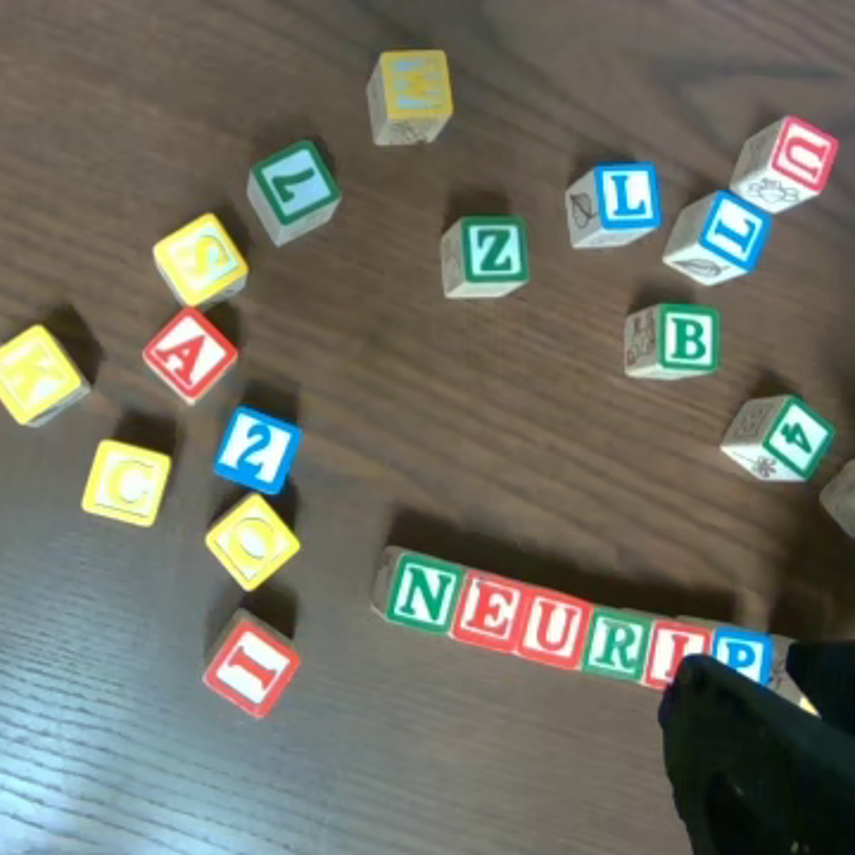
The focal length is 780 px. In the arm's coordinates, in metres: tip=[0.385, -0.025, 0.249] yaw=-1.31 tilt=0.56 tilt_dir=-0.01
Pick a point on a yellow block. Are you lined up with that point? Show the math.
Yellow block: at (127, 483)
Going straight down, the gripper lands at: (220, 551)
Offset right in the image: about -0.038 m
Offset up in the image: about 0.027 m
Image right, in the arm's axes = (cos(yaw), sin(yaw)) = (cos(-1.31), sin(-1.31)) = (0.258, -0.966)
Image up, in the arm's axes = (-sin(yaw), cos(yaw)) = (0.966, 0.258)
Move = offset right * image right + offset up * image up = -0.038 * (0.258, -0.966) + 0.027 * (0.966, 0.258) = (0.016, 0.044) m
New position = tip + move = (0.385, -0.025) + (0.016, 0.044) = (0.401, 0.019) m
Length of the move = sqrt(0.016^2 + 0.044^2) = 0.047 m
Lined up (within 0.02 m)? 0.047 >= 0.02, so no
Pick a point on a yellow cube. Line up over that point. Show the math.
Yellow cube: at (252, 545)
Going straight down, the gripper lands at: (220, 551)
Offset right in the image: about 0.013 m
Offset up in the image: about 0.003 m
Image right, in the arm's axes = (cos(yaw), sin(yaw)) = (cos(-1.31), sin(-1.31)) = (0.258, -0.966)
Image up, in the arm's axes = (-sin(yaw), cos(yaw)) = (0.966, 0.258)
Move = offset right * image right + offset up * image up = 0.013 * (0.258, -0.966) + 0.003 * (0.966, 0.258) = (0.006, -0.012) m
New position = tip + move = (0.385, -0.025) + (0.006, -0.012) = (0.391, -0.037) m
Length of the move = sqrt(0.006^2 + (-0.012)^2) = 0.013 m
Lined up before the move (within 0.02 m)? 0.013 < 0.02, so yes
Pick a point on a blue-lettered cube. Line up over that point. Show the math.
Blue-lettered cube: at (611, 198)
Going straight down, the gripper lands at: (220, 551)
Offset right in the image: about 0.173 m
Offset up in the image: about 0.160 m
Image right, in the arm's axes = (cos(yaw), sin(yaw)) = (cos(-1.31), sin(-1.31)) = (0.258, -0.966)
Image up, in the arm's axes = (-sin(yaw), cos(yaw)) = (0.966, 0.258)
Move = offset right * image right + offset up * image up = 0.173 * (0.258, -0.966) + 0.160 * (0.966, 0.258) = (0.199, -0.126) m
New position = tip + move = (0.385, -0.025) + (0.199, -0.126) = (0.584, -0.151) m
Length of the move = sqrt(0.199^2 + (-0.126)^2) = 0.236 m
Lined up before the move (within 0.02 m)? 0.236 >= 0.02, so no
